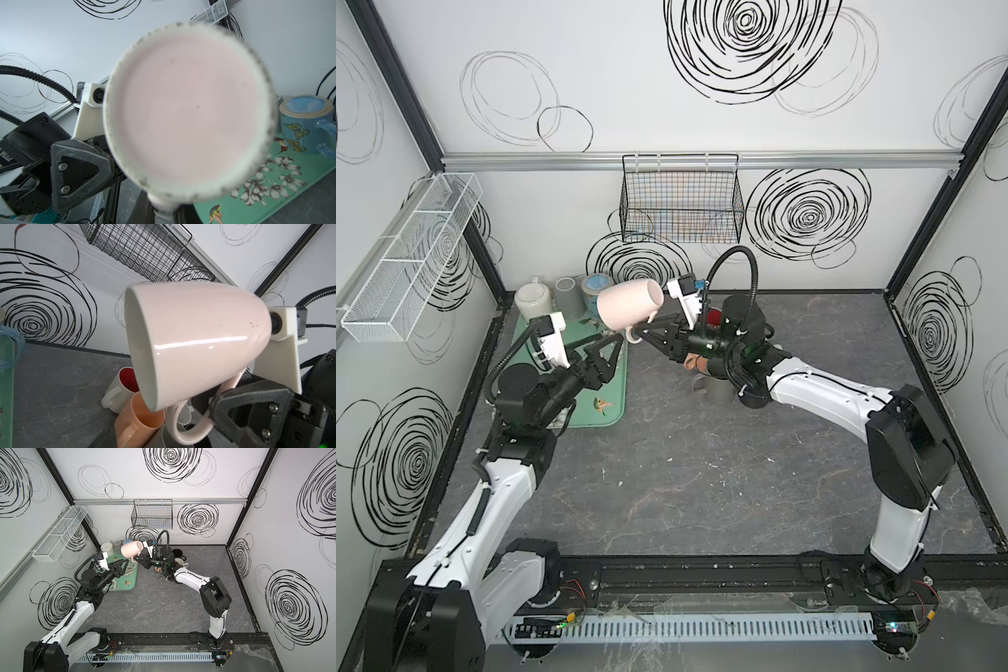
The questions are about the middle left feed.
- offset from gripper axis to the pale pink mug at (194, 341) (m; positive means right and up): (0.010, 0.040)
